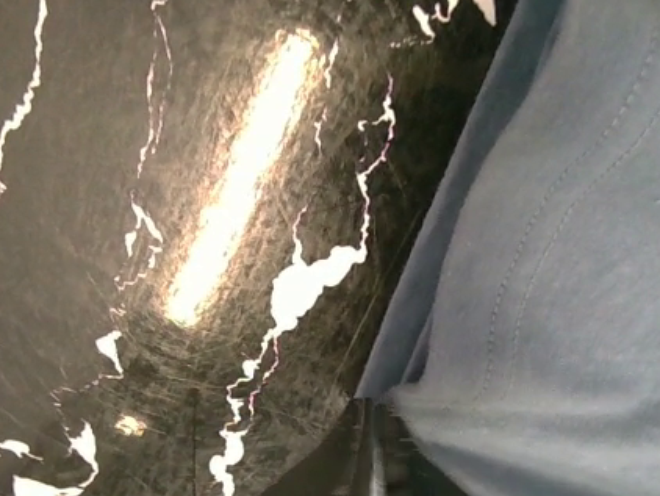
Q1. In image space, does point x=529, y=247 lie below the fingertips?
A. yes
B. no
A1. B

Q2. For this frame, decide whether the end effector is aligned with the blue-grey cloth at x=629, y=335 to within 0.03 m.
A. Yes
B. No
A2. B

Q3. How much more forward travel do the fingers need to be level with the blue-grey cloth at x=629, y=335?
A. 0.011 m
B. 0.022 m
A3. A

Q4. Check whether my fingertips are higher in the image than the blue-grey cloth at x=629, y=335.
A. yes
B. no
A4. B

